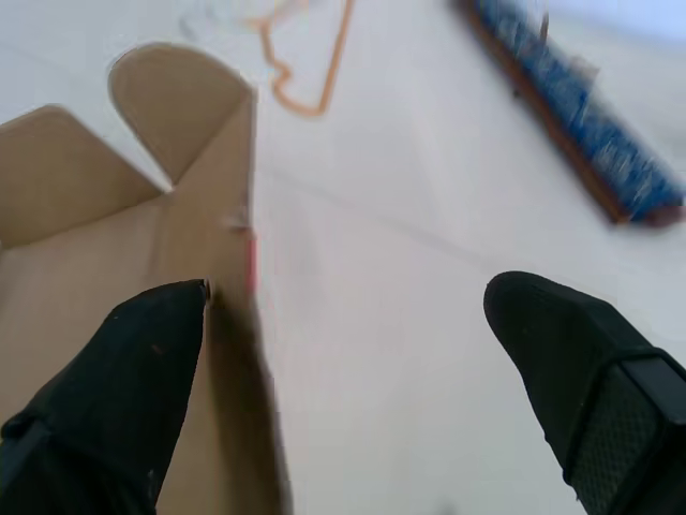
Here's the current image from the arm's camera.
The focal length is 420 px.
[request] How far is pixel column 100, row 343 from me, looking through this camera?
[reply] 0.065 m
[request] How far is pixel column 114, row 246 from me, looking through this camera?
[reply] 0.195 m
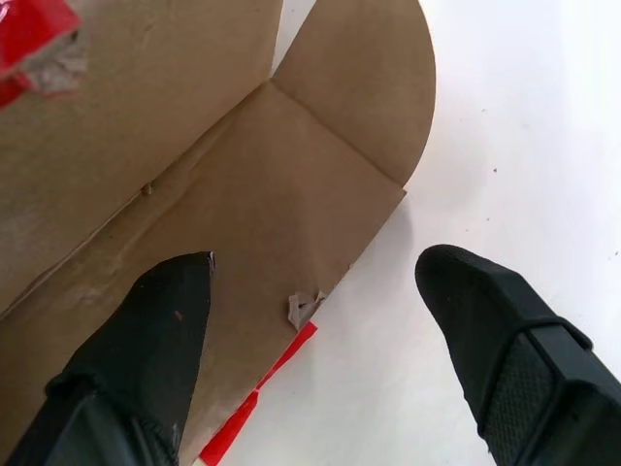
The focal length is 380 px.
[request] How far is pixel column 167, row 443 from me, looking through this camera?
[reply] 0.065 m
[request] How far is pixel column 588, row 258 from me, looking through this camera?
[reply] 0.139 m
